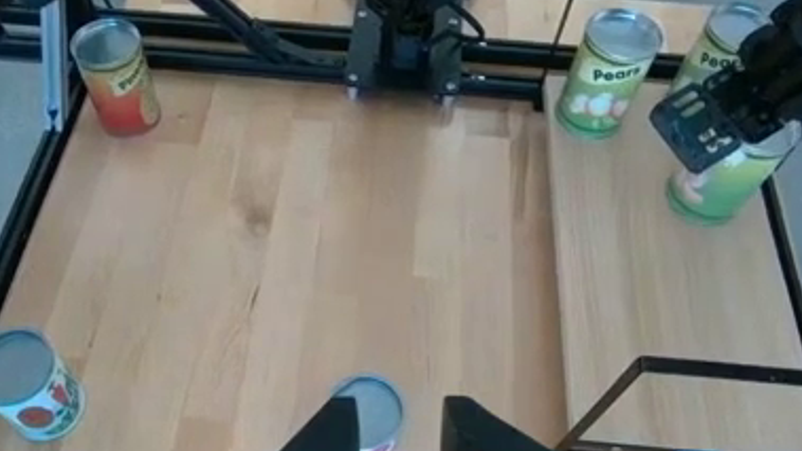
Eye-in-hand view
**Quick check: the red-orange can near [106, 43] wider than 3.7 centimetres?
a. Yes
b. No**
a.

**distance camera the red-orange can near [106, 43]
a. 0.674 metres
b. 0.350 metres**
a.

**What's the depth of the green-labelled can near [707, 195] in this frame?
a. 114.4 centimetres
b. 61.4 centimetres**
b.

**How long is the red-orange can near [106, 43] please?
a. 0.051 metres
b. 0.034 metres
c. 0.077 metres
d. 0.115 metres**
d.

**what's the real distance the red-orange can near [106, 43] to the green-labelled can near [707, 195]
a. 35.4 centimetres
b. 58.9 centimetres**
b.

